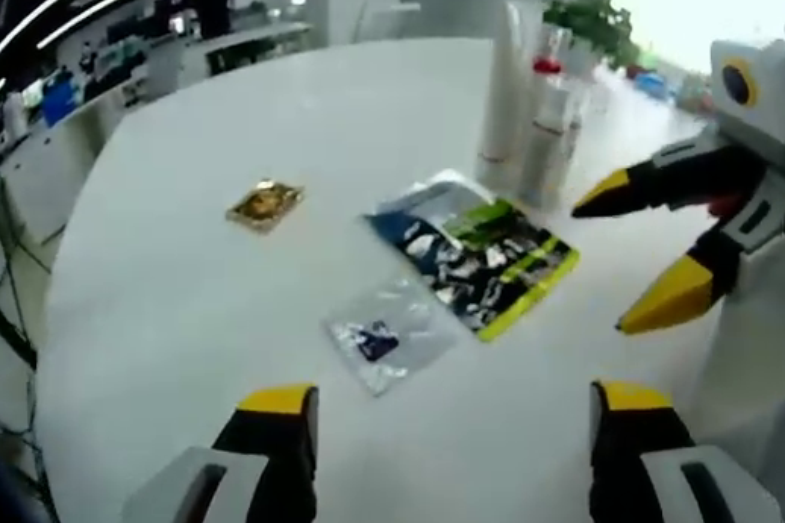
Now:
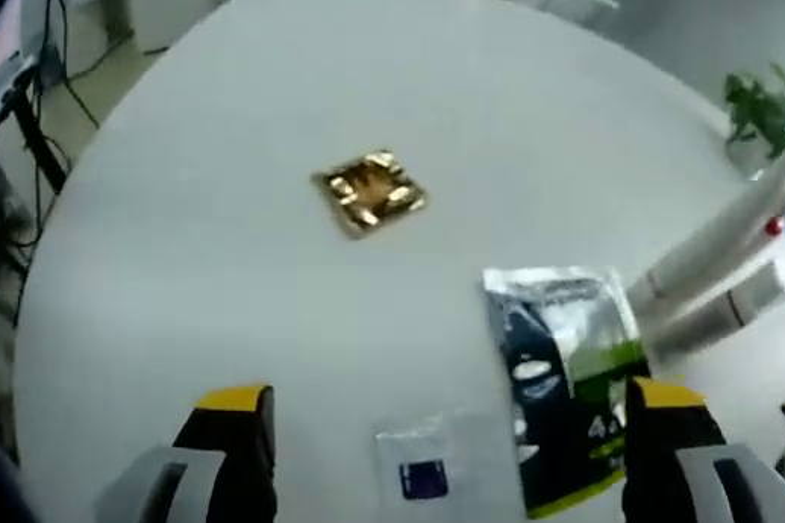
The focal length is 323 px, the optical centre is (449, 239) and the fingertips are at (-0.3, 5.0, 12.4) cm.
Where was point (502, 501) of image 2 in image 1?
[449, 335]
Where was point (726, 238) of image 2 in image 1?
[507, 88]
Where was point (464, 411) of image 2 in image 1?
[382, 285]
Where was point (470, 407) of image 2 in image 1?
[385, 282]
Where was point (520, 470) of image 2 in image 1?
[449, 308]
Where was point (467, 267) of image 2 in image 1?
[348, 213]
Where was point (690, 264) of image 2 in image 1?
[498, 123]
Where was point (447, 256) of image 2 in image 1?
[332, 214]
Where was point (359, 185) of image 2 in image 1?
[258, 204]
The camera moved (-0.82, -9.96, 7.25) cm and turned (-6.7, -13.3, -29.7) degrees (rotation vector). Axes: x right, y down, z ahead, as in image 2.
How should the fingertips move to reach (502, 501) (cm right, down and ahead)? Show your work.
In image 1: (449, 335)
Lens distortion: too large to triangulate
Depth ≈ 13.0 cm
Right of the camera ≈ 2.8 cm
Down from the camera ≈ 14.1 cm
From the fingertips = (right, down, depth) − fingertips = (2.8, 14.1, 13.0) − (-0.3, 5.0, 12.4) = (3.1, 9.1, 0.6) cm
Between the fingers? no
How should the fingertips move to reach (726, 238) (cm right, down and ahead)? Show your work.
In image 1: (507, 88)
Lens distortion: too large to triangulate
Depth ≈ 14.3 cm
Right of the camera ≈ 16.9 cm
Down from the camera ≈ 0.0 cm
From the fingertips = (right, down, depth) − fingertips = (16.9, 0.0, 14.3) − (-0.3, 5.0, 12.4) = (17.2, -5.0, 1.9) cm
Between the fingers? no
